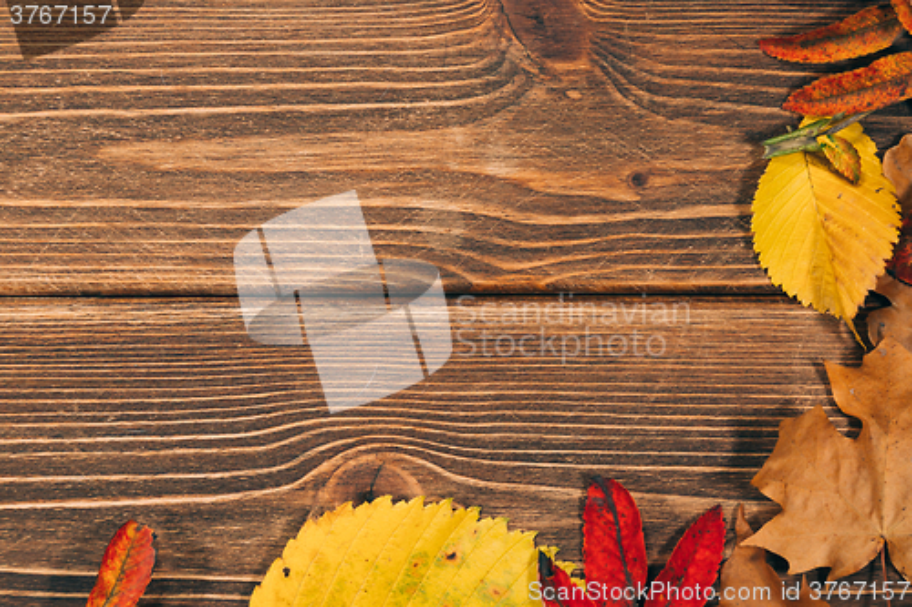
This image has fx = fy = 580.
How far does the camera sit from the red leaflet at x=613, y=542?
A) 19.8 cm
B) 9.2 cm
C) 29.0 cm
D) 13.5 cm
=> A
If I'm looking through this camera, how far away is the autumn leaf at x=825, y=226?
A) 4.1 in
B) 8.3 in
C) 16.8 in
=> B
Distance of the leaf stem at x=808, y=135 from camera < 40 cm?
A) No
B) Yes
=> B
